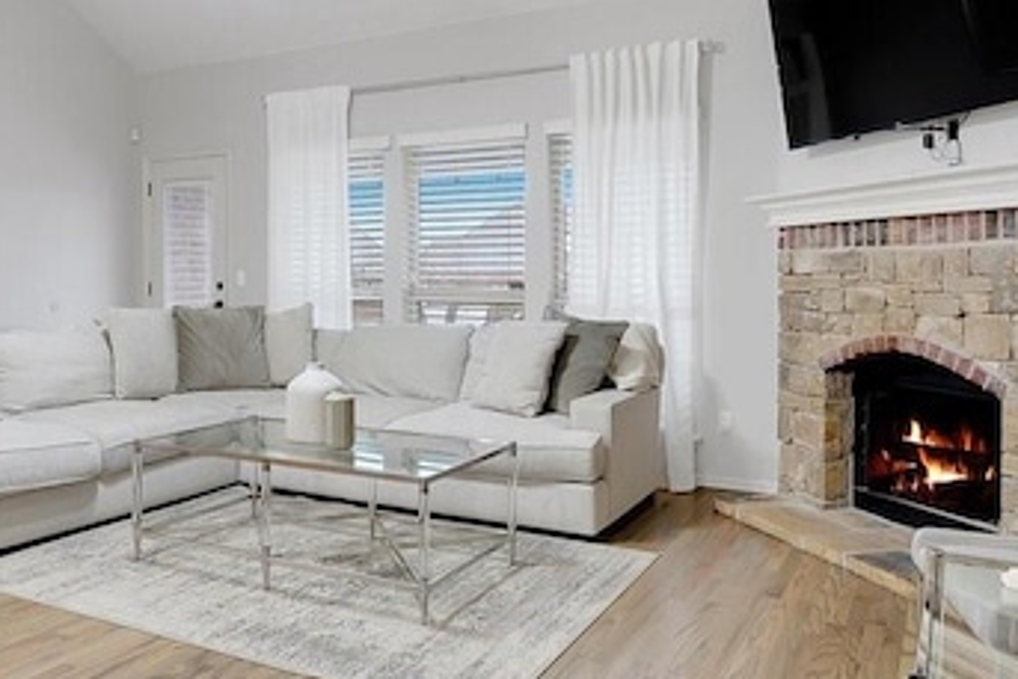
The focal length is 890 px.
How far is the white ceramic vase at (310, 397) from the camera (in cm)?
349.0
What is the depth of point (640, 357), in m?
4.379
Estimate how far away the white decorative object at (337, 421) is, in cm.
342.6
